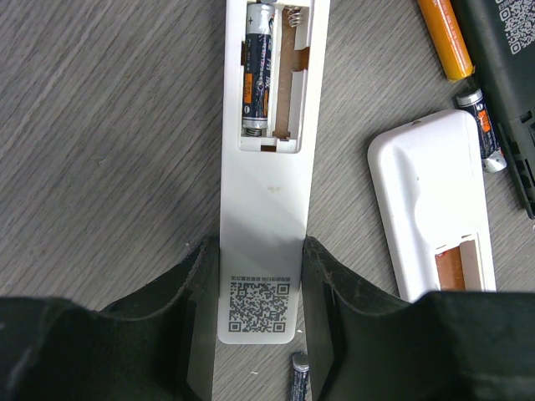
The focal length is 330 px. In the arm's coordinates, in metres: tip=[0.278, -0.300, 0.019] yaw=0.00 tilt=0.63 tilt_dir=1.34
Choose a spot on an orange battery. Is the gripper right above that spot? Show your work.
Orange battery: pixel (437, 12)
Where the gripper would land: (260, 242)
Offset right in the picture ~ 0.072 m
Offset up in the picture ~ 0.097 m
Picture right, in the arm's axes = (cos(yaw), sin(yaw)) = (cos(0.00), sin(0.00)) = (1.000, 0.000)
Picture up, in the arm's axes = (-sin(yaw), cos(yaw)) = (0.000, 1.000)
Move = offset right * picture right + offset up * picture up = 0.072 * (1.000, 0.000) + 0.097 * (0.000, 1.000) = (0.072, 0.097) m
Target = tip + move = (0.278, -0.300) + (0.072, 0.097) = (0.350, -0.203) m
Distance to move = sqrt(0.072**2 + 0.097**2) = 0.121 m
Lined up (within 0.02 m)? 0.121 >= 0.02, so no
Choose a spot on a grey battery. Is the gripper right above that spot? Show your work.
Grey battery: pixel (471, 100)
Where the gripper would land: (260, 242)
Offset right in the picture ~ 0.094 m
Offset up in the picture ~ 0.063 m
Picture right, in the arm's axes = (cos(yaw), sin(yaw)) = (cos(0.00), sin(0.00)) = (1.000, 0.000)
Picture up, in the arm's axes = (-sin(yaw), cos(yaw)) = (0.000, 1.000)
Move = offset right * picture right + offset up * picture up = 0.094 * (1.000, 0.000) + 0.063 * (0.000, 1.000) = (0.094, 0.063) m
Target = tip + move = (0.278, -0.300) + (0.094, 0.063) = (0.372, -0.237) m
Distance to move = sqrt(0.094**2 + 0.063**2) = 0.113 m
Lined up (within 0.02 m)? 0.113 >= 0.02, so no
